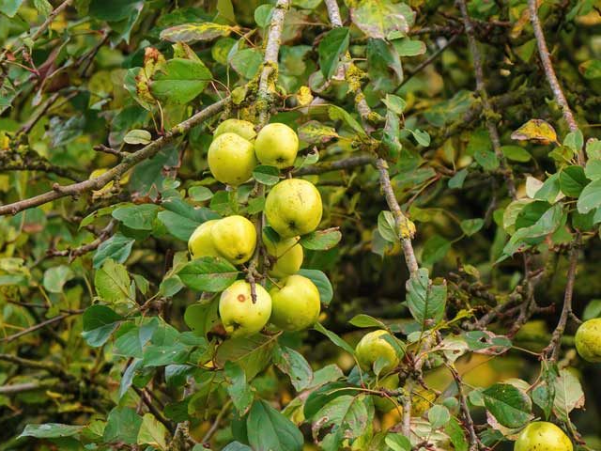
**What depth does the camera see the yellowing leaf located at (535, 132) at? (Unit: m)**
1.5

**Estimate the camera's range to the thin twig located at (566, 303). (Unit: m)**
1.4

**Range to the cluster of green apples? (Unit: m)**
1.2

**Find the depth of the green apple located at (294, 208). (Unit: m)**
1.2

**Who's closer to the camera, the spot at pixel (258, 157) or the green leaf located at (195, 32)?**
spot at pixel (258, 157)

